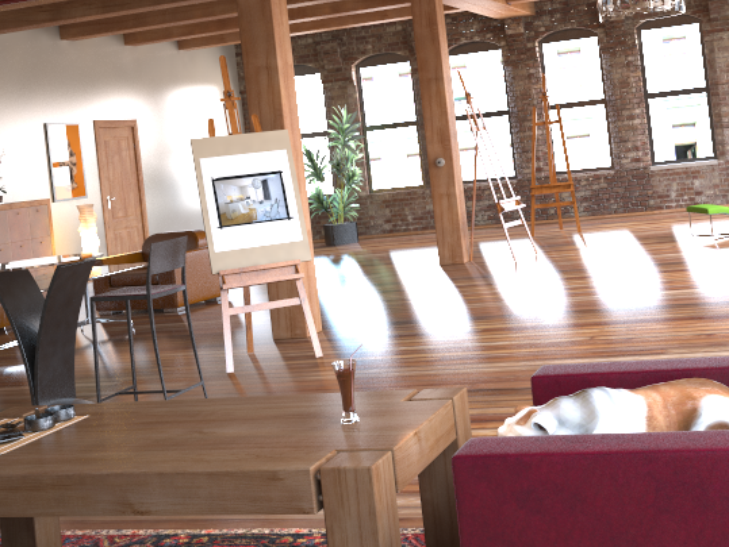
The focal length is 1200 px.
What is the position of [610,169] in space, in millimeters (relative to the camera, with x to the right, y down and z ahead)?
(3622, -1523, 17454)

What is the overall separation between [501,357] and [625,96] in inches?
416

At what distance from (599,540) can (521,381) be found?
3821 mm

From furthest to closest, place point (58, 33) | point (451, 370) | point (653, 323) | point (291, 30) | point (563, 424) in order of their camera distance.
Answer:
point (291, 30)
point (58, 33)
point (653, 323)
point (451, 370)
point (563, 424)

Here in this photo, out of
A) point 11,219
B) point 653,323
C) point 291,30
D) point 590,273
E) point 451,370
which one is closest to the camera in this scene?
point 451,370

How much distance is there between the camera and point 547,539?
114 inches

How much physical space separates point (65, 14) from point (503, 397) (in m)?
8.43

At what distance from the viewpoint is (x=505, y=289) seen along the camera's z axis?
10.6 meters

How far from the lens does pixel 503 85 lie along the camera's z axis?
704 inches

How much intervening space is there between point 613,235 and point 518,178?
141 inches

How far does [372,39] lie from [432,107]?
5480mm

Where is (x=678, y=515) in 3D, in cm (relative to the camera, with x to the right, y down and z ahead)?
(71, 54, 277)

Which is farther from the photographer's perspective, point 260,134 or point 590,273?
point 590,273

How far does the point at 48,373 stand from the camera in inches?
279

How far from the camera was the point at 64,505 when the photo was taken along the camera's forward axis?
346cm

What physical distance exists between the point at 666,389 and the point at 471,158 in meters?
15.0

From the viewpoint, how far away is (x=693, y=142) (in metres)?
17.0

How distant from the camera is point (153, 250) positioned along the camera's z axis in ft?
21.5

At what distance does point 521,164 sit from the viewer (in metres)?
17.8

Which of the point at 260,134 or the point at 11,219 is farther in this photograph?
the point at 11,219

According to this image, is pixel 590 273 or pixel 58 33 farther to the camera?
pixel 58 33

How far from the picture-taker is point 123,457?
3553mm

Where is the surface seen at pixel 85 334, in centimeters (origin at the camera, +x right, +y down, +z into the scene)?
(-247, 53, 1091)
